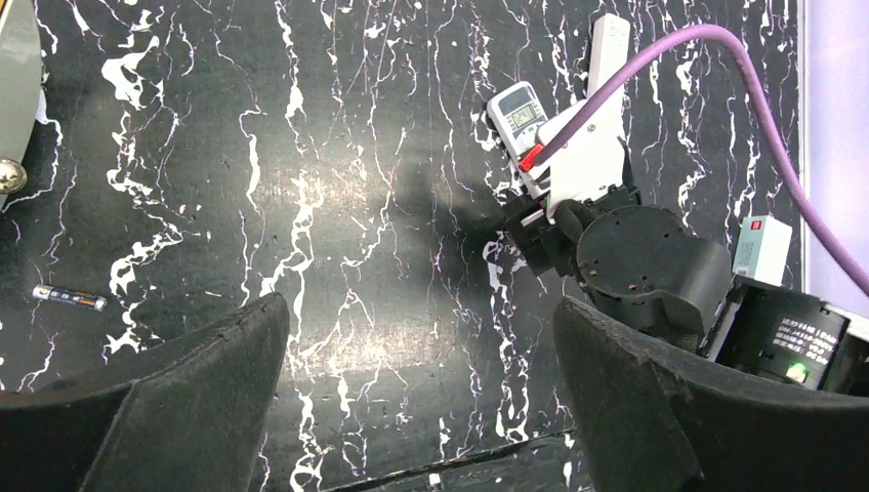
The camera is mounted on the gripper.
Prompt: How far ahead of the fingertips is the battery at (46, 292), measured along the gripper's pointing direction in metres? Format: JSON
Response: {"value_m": 0.093}

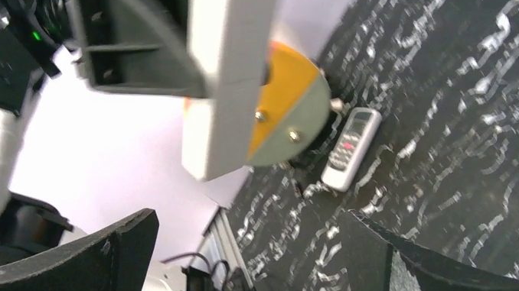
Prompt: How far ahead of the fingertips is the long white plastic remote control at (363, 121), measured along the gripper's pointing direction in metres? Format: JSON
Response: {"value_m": 0.308}

